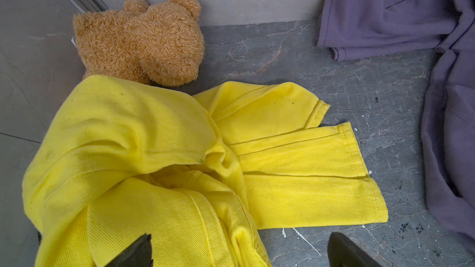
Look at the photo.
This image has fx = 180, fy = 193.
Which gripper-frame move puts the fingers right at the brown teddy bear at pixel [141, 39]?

The gripper-frame move from the fingertips to the brown teddy bear at pixel [141, 39] is 6.3 in left, 3.9 in up and 10.4 in forward.

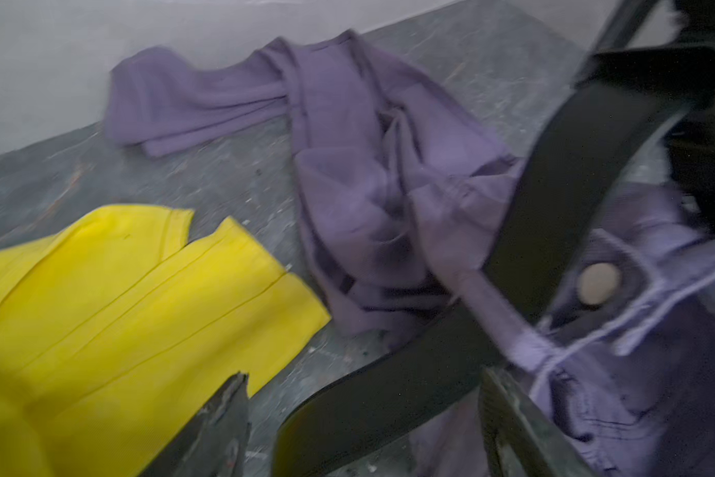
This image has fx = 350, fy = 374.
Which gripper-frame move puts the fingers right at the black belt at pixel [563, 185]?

The gripper-frame move from the fingertips to the black belt at pixel [563, 185] is 2.7 in right, 1.5 in up and 1.9 in forward.

